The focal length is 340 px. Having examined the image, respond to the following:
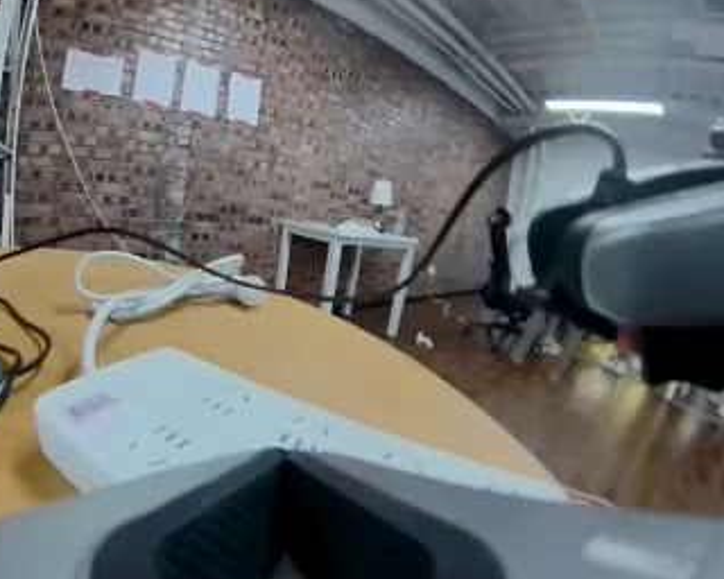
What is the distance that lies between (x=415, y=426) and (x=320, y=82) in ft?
7.37

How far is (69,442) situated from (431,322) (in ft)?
9.27

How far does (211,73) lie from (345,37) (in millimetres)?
1036

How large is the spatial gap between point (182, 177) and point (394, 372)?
5.427 ft

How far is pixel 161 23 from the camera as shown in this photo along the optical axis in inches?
46.40

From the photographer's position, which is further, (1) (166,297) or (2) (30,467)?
(1) (166,297)

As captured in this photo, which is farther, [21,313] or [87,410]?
[21,313]

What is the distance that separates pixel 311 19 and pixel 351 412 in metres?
2.36

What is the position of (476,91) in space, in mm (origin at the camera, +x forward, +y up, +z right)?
(3238, 1970, 1239)

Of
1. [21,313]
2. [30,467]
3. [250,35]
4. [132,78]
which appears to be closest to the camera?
[30,467]

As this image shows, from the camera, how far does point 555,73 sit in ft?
9.63

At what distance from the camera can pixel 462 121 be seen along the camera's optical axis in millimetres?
3231

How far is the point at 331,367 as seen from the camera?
0.26 metres

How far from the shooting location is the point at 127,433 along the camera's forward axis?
0.322 feet

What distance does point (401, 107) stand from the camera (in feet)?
8.38

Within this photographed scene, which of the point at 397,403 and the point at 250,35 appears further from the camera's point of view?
the point at 250,35

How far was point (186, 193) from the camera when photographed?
1.54m

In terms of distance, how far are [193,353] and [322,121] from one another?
2.14 m

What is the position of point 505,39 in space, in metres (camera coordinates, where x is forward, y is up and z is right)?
(2.484, 2.029, 1.304)

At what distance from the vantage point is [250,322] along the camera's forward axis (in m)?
0.31

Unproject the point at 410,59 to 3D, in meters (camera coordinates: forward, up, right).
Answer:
(2.500, 1.830, 0.474)

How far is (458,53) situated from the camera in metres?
2.47

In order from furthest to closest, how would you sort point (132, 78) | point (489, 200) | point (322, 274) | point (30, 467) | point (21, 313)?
1. point (489, 200)
2. point (322, 274)
3. point (132, 78)
4. point (21, 313)
5. point (30, 467)
